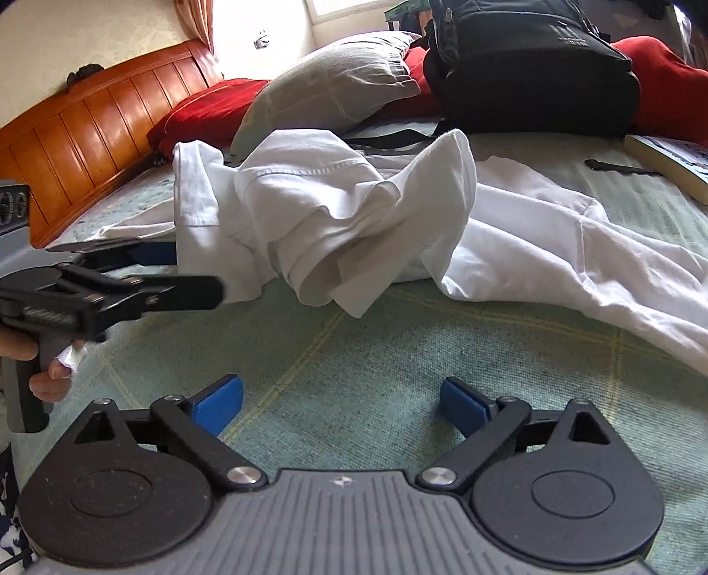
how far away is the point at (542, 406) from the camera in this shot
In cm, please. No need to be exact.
12 cm
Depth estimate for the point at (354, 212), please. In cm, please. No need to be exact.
16 cm
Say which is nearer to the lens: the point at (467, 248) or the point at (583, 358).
the point at (583, 358)
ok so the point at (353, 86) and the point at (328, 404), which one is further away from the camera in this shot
the point at (353, 86)
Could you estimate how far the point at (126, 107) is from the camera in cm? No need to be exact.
100 cm
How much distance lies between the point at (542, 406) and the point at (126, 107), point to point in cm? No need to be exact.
162 cm
